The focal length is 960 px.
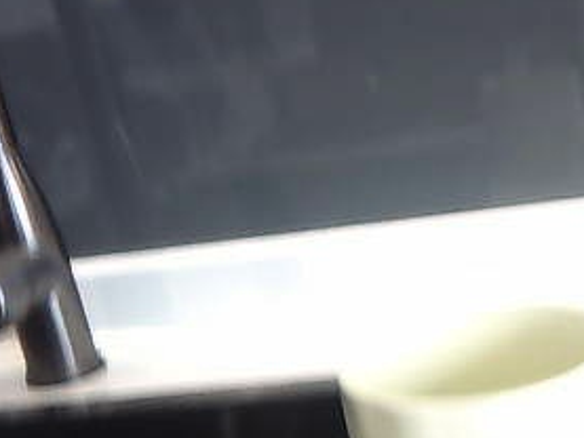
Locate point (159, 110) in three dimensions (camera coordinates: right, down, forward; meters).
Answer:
(-0.084, -0.069, 0.658)

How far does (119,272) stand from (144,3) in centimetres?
17.5

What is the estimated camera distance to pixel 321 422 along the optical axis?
502mm

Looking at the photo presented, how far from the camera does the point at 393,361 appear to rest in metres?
0.32

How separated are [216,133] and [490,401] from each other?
0.43 metres

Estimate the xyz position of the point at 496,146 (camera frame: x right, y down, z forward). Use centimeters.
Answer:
(13.0, -4.7, 60.8)

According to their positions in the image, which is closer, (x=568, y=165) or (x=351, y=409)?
(x=351, y=409)

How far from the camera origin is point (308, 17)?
619 mm

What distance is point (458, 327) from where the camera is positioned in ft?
1.08

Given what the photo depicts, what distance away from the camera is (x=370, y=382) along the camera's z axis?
0.993 feet

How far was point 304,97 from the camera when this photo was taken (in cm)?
63.2

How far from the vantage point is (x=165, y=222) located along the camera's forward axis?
0.68 meters

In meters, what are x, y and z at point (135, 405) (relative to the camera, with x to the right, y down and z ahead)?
(-0.085, 0.103, 0.538)

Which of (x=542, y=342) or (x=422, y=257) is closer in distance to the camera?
(x=542, y=342)

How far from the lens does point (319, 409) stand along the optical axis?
502 mm

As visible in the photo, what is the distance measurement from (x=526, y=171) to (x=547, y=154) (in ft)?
0.06

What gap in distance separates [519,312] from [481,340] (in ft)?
0.06

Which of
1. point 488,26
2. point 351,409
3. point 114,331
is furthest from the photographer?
point 114,331

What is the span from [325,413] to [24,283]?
19.4cm

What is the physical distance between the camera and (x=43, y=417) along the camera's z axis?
546 mm

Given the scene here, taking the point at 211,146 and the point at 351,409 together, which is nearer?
the point at 351,409

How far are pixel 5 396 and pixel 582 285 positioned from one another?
14.29 inches

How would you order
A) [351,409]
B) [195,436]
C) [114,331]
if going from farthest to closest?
1. [114,331]
2. [195,436]
3. [351,409]
